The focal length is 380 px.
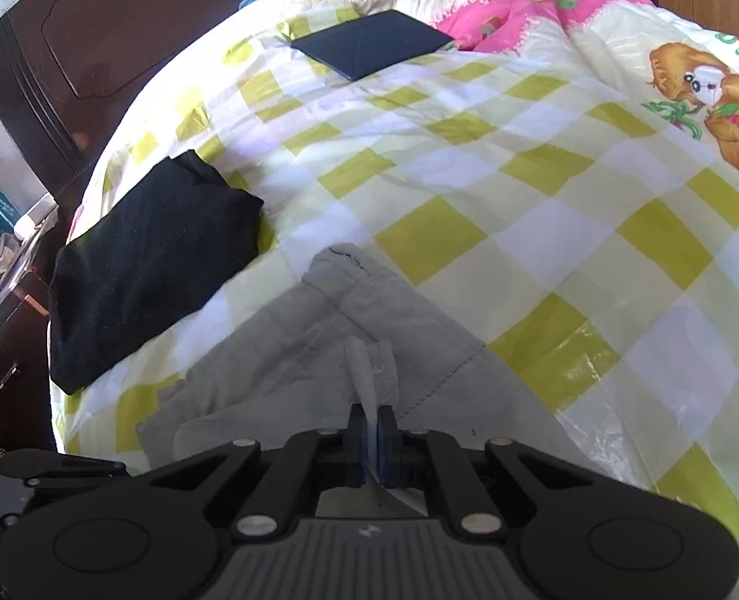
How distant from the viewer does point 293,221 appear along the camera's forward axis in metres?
0.302

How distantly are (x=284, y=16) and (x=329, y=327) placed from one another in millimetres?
616

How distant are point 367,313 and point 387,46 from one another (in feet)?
1.761

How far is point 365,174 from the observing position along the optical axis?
308 millimetres

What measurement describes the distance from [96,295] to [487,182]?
357 mm

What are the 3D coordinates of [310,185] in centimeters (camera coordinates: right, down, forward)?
(-5.2, -10.2, 32.8)

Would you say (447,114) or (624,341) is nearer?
(624,341)

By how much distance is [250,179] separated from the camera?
372 millimetres

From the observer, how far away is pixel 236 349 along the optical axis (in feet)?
0.660

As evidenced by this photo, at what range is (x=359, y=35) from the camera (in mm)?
536

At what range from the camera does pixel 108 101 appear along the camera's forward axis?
24.27 inches

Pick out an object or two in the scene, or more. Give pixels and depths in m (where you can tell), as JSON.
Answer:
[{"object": "checked bedspread", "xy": [476, 183], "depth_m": 0.264}, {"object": "pants", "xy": [321, 337], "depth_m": 0.185}, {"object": "dark blue case", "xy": [373, 41], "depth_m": 0.530}, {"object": "dark wooden headboard", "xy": [91, 46]}, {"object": "black garment", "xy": [152, 265], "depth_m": 0.293}]

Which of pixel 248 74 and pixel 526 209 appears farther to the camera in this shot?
pixel 248 74

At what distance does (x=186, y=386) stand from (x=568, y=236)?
240mm

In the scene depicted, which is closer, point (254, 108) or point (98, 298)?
point (98, 298)

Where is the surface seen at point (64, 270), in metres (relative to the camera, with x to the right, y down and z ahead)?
(-0.331, -0.038, 0.320)

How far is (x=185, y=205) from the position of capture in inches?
12.54

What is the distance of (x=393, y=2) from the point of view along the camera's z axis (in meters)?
0.586
